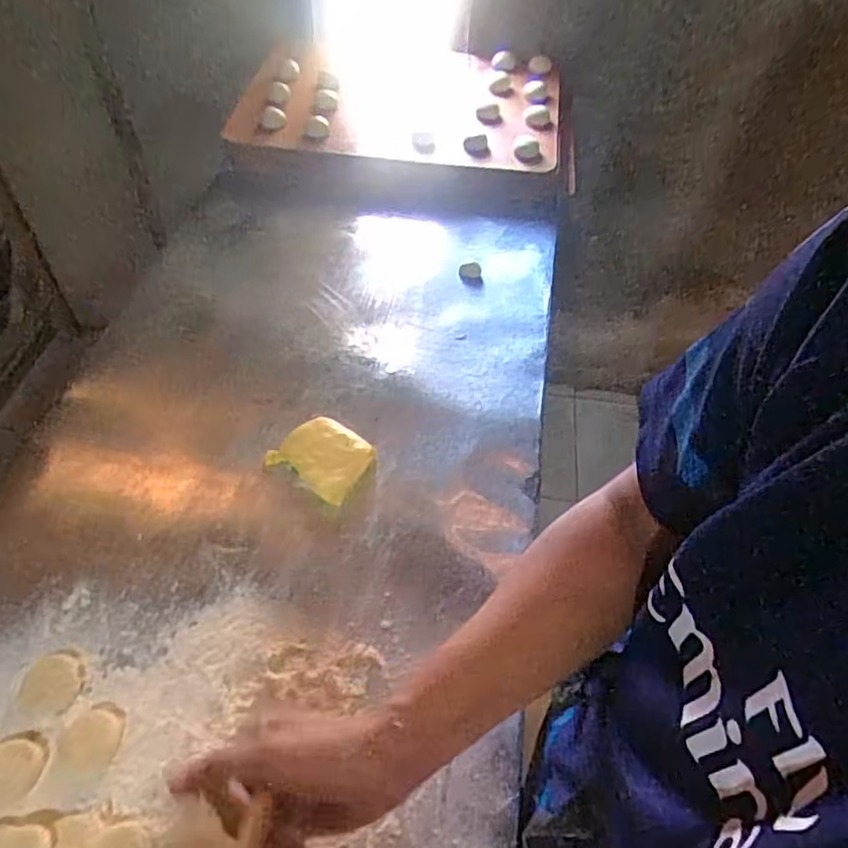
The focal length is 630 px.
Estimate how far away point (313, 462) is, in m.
0.756
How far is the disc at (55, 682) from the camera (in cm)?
60.7
